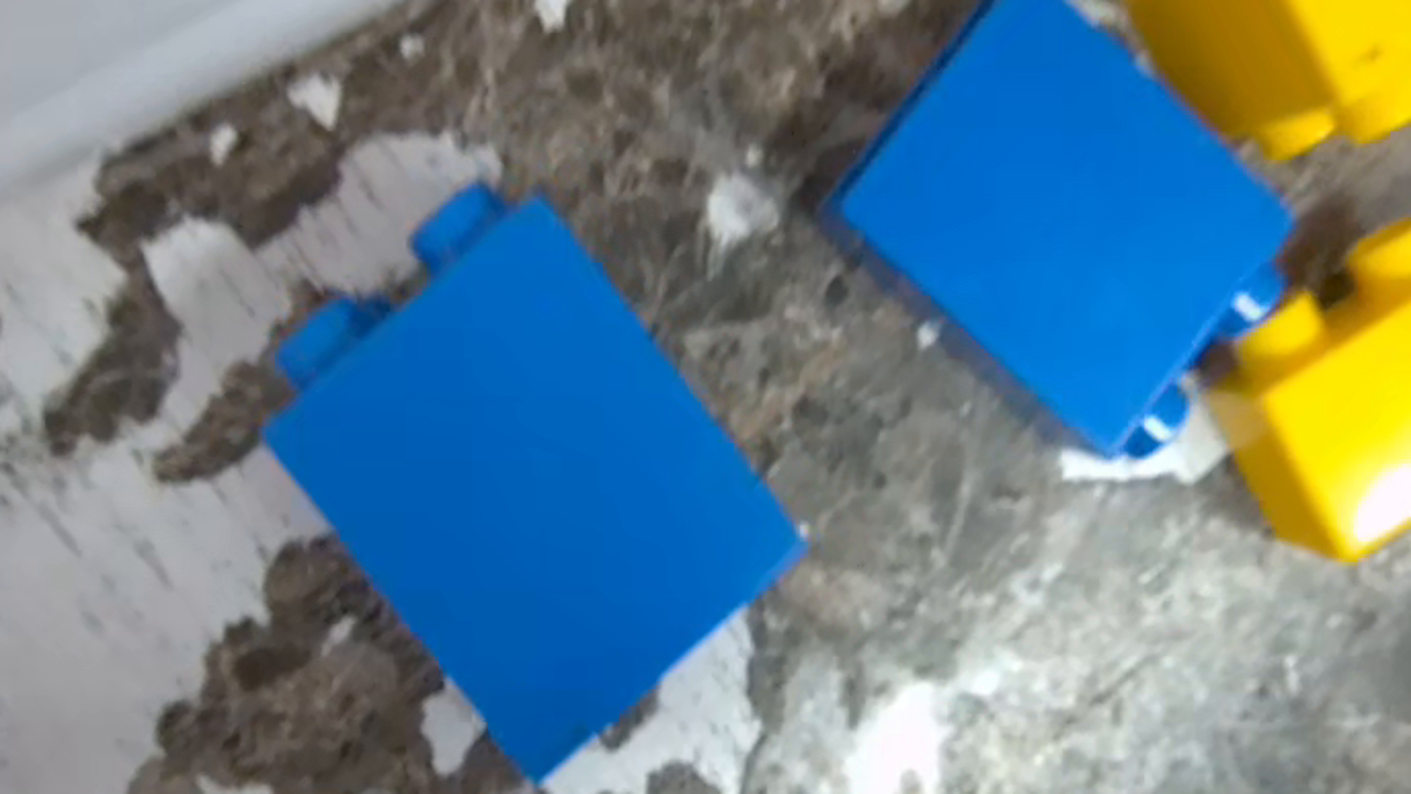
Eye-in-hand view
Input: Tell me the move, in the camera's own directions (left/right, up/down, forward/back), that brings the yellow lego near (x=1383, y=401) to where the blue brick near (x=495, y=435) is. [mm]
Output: left 90 mm, down 1 mm, back 24 mm
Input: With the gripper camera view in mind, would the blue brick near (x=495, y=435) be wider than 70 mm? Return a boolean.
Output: false
